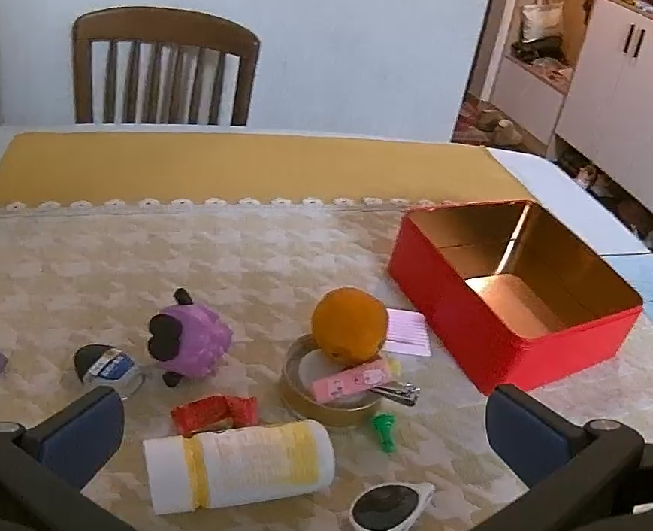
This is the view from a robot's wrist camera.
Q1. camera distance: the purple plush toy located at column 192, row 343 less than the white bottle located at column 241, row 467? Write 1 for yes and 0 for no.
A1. 0

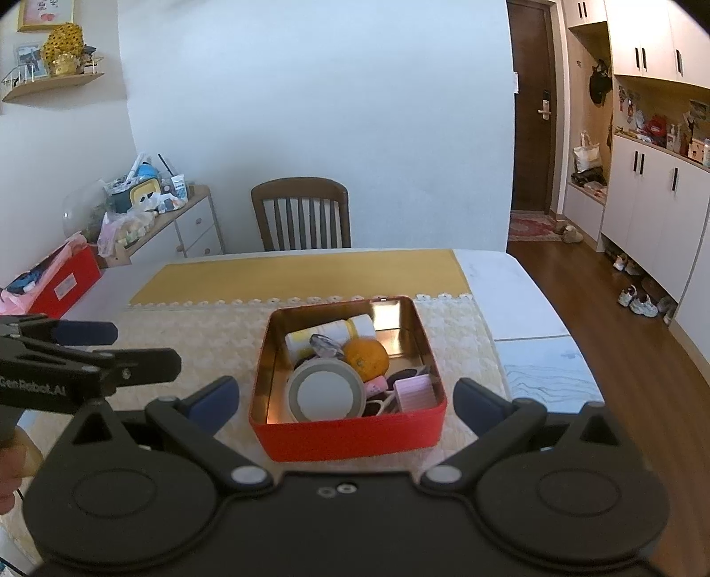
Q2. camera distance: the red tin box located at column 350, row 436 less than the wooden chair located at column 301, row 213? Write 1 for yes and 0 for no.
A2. 1

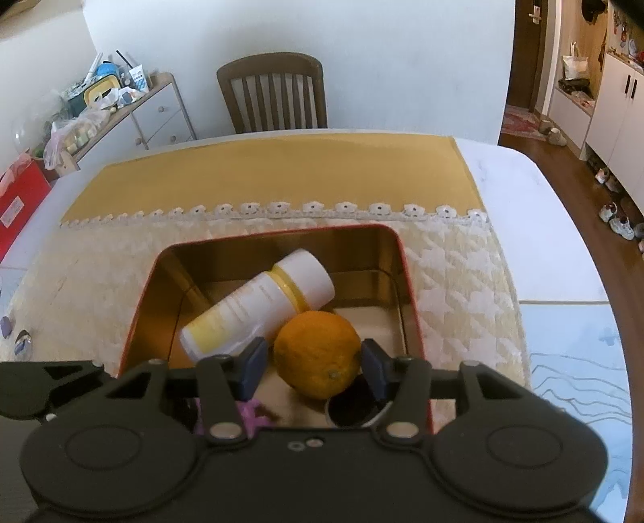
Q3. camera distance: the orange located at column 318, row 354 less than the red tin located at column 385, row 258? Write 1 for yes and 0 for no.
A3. 1

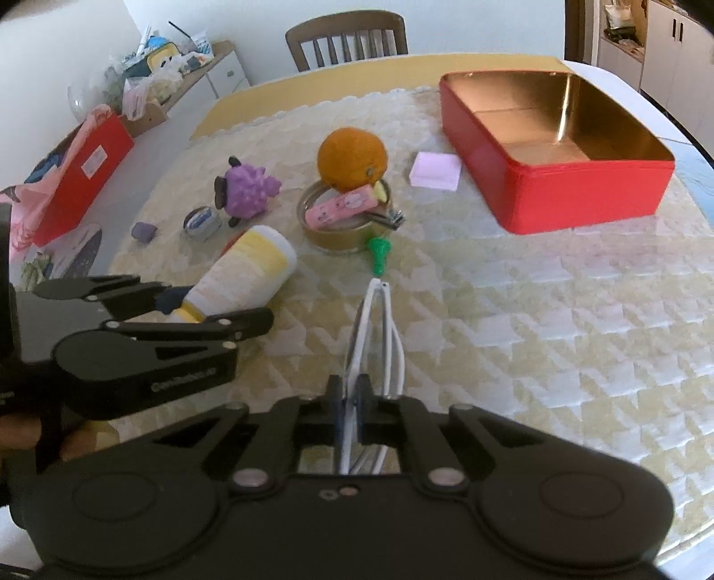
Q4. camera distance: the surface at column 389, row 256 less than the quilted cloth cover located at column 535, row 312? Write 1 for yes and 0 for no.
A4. 0

